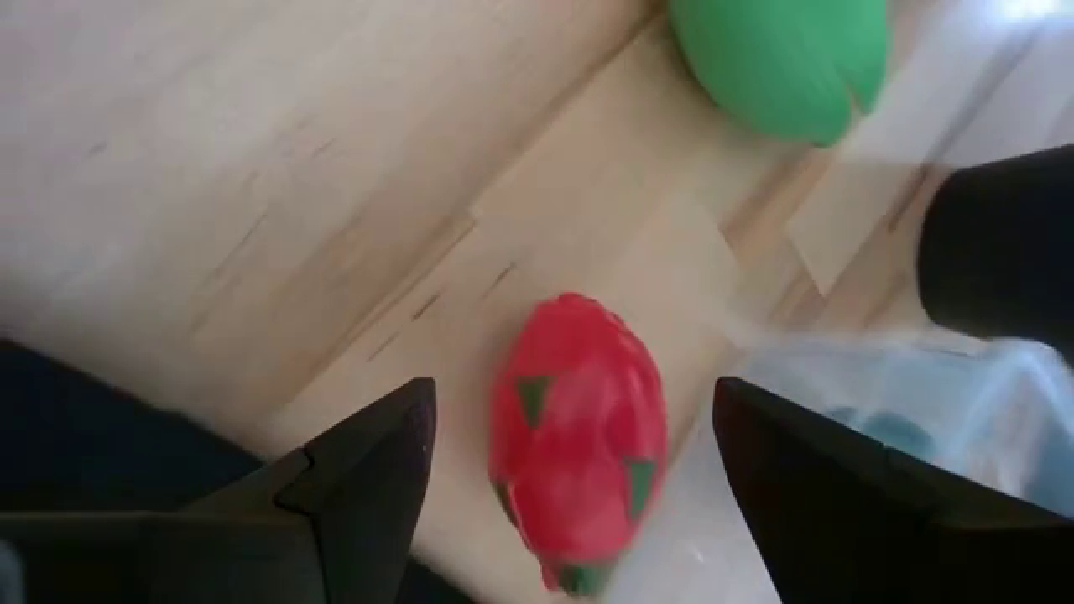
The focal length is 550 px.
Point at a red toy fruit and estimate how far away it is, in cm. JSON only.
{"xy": [579, 426], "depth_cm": 12.1}
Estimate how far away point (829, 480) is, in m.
0.07
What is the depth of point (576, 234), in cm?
16.6
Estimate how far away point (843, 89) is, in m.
0.16
